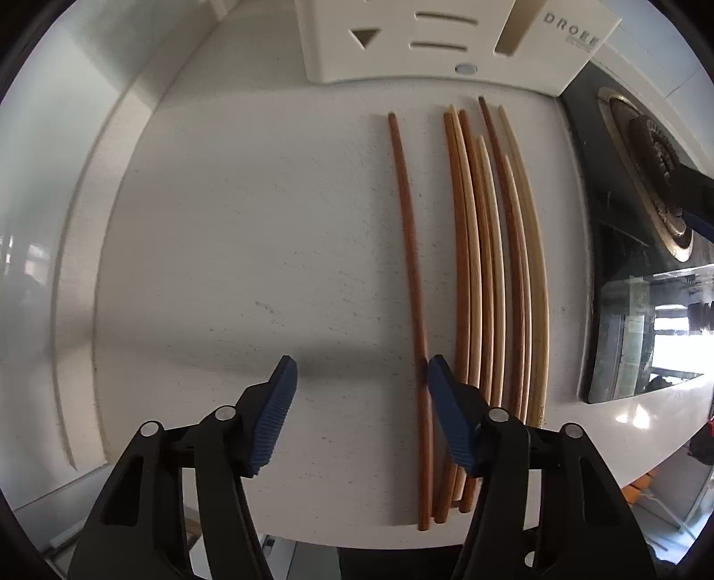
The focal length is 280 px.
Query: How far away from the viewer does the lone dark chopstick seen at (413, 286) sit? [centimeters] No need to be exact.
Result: 13
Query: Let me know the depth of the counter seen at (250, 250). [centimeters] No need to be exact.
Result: 13
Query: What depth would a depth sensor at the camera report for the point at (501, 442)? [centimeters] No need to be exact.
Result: 6
